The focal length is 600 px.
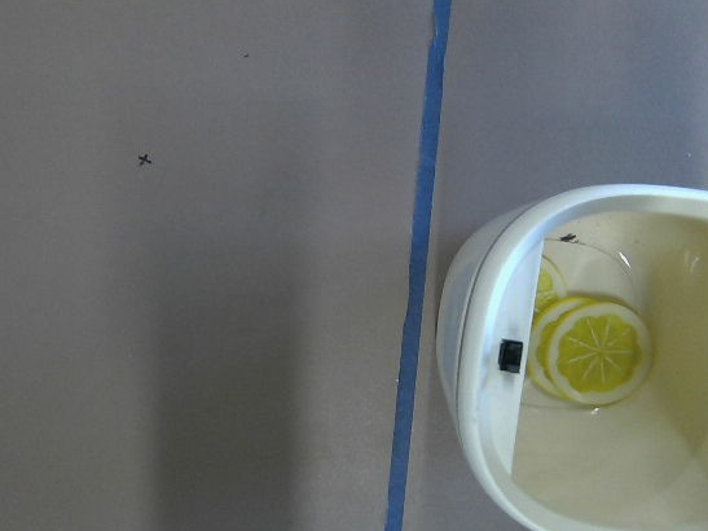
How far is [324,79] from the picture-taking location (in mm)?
344

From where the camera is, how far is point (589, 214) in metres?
0.211

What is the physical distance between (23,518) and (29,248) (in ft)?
0.554

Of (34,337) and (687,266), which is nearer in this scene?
(687,266)

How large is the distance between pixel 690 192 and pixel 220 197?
24.0 cm

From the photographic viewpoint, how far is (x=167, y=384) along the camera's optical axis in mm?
357

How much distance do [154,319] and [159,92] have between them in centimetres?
13.4

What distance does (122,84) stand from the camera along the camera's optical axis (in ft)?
1.142

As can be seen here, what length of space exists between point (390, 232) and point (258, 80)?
0.381 feet

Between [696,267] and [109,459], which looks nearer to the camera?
[696,267]

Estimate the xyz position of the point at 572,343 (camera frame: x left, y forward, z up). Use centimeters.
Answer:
(-12.2, 33.9, -4.4)

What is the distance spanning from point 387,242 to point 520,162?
0.088 metres

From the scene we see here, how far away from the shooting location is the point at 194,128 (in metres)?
0.348

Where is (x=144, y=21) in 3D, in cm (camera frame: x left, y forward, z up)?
(12.2, 34.6, 14.2)

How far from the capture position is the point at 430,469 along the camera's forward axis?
354 mm

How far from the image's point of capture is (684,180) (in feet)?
1.120

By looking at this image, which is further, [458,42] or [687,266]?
[458,42]

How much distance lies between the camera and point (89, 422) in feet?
1.178

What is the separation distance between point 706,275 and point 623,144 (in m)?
0.092

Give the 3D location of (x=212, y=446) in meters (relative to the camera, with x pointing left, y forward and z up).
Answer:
(0.085, 0.357, -0.109)

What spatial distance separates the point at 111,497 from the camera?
1.184ft
